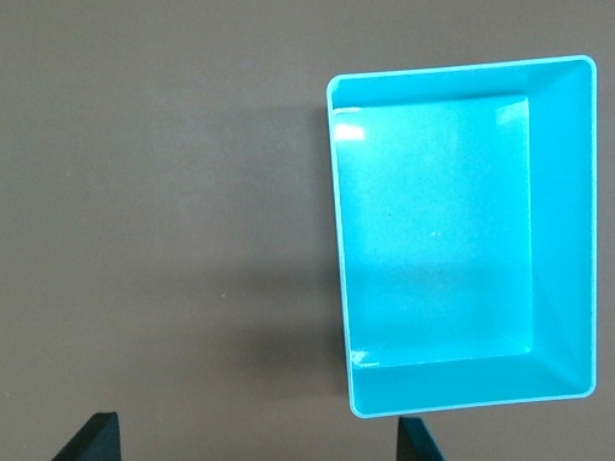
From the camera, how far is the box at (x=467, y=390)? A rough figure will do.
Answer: 19 inches.
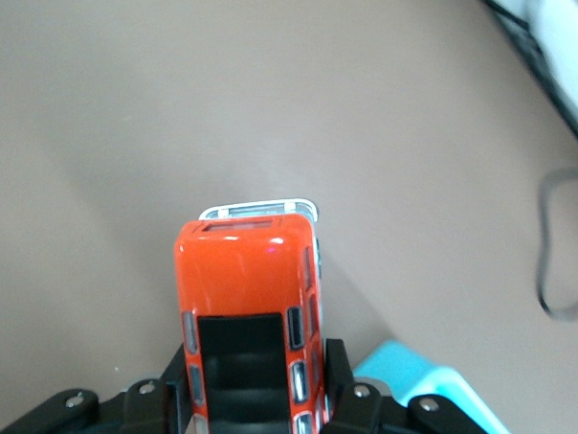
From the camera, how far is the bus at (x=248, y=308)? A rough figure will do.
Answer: 4 inches.
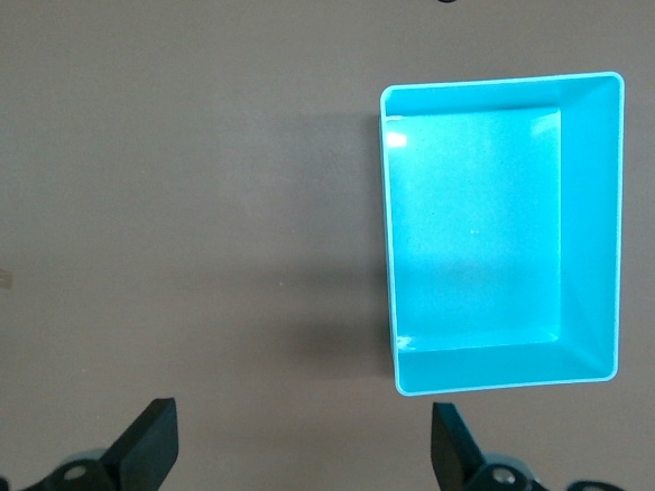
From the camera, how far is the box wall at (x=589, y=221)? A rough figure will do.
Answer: 19 inches.
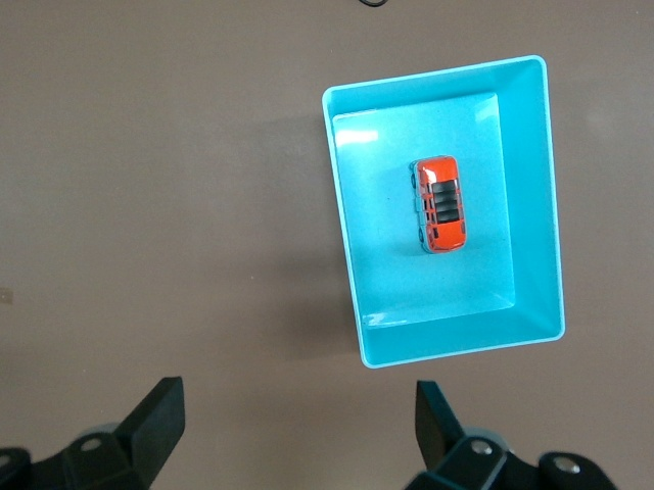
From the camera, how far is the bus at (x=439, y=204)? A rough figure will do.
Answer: 19 inches.
